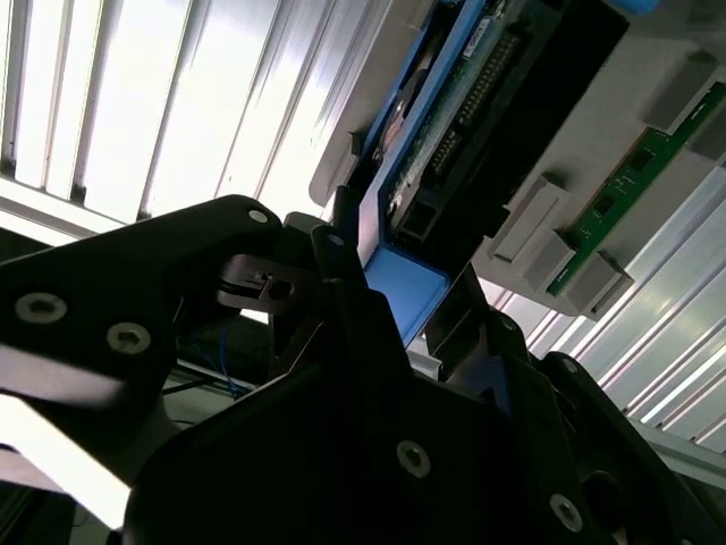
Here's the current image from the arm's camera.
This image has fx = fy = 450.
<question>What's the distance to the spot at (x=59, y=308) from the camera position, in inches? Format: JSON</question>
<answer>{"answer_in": 2.6}</answer>
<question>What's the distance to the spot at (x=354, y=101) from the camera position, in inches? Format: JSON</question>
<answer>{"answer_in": 9.4}</answer>
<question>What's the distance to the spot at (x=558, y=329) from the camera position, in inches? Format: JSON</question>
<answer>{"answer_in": 12.8}</answer>
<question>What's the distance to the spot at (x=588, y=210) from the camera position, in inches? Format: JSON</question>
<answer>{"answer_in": 10.5}</answer>
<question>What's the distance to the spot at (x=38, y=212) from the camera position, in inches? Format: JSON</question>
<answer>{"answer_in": 10.9}</answer>
